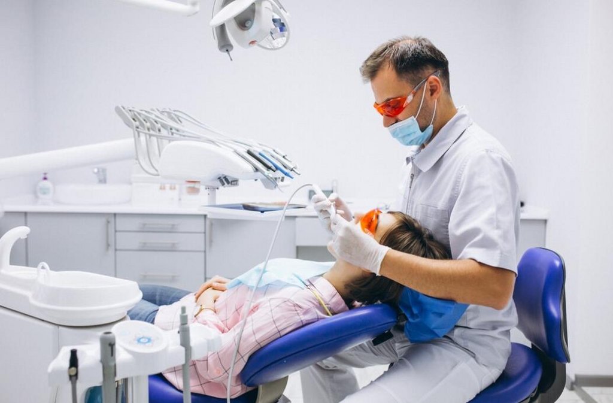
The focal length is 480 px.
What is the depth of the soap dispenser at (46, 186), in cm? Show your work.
Endpoints: (44, 172), (44, 204)
Physical size ≈ 22.1 cm
Size in pixels = 204 − 172 = 32 px
Distance from the camera = focal length × physical size / size in pixels = 480 × 22.1 / 32 = 331.5 cm
